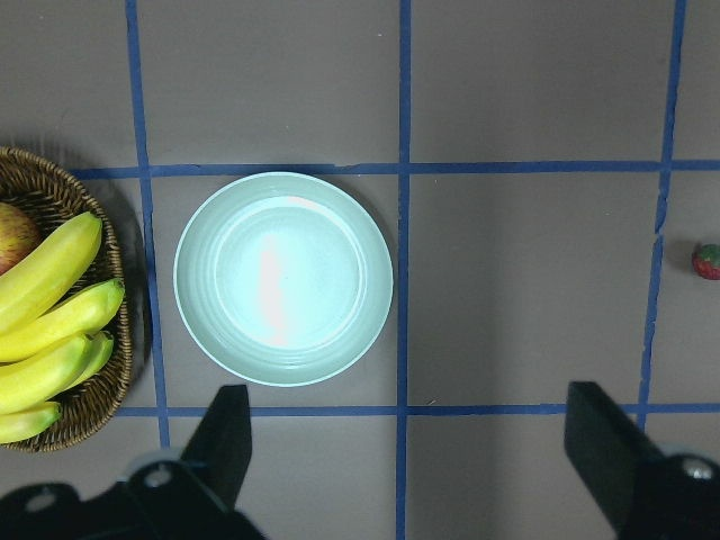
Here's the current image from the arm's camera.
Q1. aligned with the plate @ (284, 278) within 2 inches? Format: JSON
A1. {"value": false}

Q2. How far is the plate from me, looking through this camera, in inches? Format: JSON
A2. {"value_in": 19.5}

